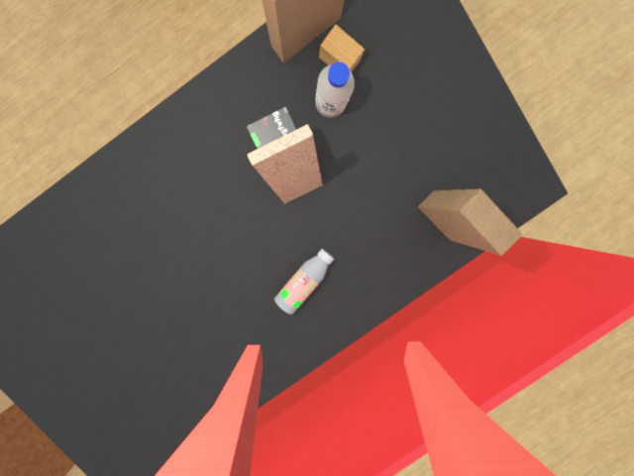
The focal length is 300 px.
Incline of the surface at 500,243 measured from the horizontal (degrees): 1
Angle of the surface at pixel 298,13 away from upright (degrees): 0
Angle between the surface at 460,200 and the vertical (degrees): 0
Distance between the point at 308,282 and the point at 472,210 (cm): 28.8
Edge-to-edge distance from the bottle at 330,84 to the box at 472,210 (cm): 22.6
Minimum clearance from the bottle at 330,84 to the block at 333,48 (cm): 1.8
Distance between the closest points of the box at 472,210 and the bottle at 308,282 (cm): 18.9
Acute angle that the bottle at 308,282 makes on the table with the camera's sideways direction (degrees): 50
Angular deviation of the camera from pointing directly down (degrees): 8
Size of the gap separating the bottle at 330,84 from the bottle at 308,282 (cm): 23.9
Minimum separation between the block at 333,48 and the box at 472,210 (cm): 26.2
